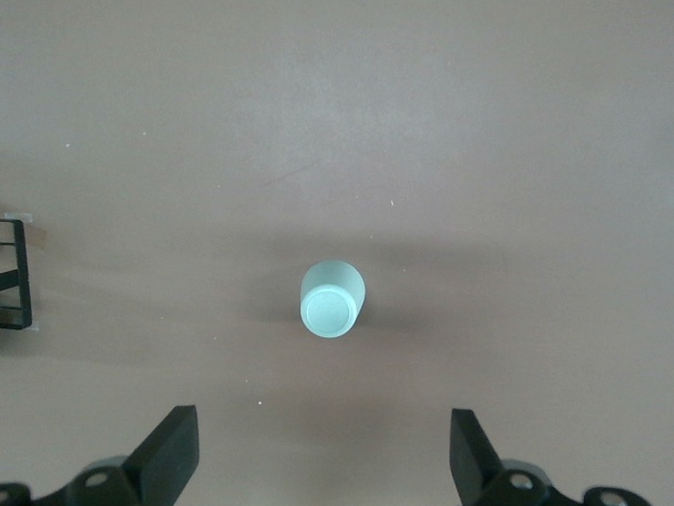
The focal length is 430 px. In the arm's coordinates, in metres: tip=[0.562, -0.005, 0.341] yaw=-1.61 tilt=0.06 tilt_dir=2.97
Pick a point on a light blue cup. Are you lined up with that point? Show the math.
Light blue cup: pixel (334, 285)
Going straight down, the gripper lands at: (347, 262)
Offset right in the image ≈ -0.013 m
Offset up in the image ≈ -0.011 m
Image right, in the arm's axes = (cos(yaw), sin(yaw)) = (cos(-1.61), sin(-1.61)) = (-0.039, -0.999)
Image up, in the arm's axes = (-sin(yaw), cos(yaw)) = (0.999, -0.039)
Move = offset right × image right + offset up × image up = -0.013 × (-0.039, -0.999) + (-0.011) × (0.999, -0.039) = (-0.010, 0.013) m
Goal = tip + move = (0.562, -0.005) + (-0.010, 0.013) = (0.552, 0.008) m
Distance to move = √((-0.010)² + 0.013²) = 0.016 m
Lined up (within 0.02 m)? 0.016 < 0.02, so yes
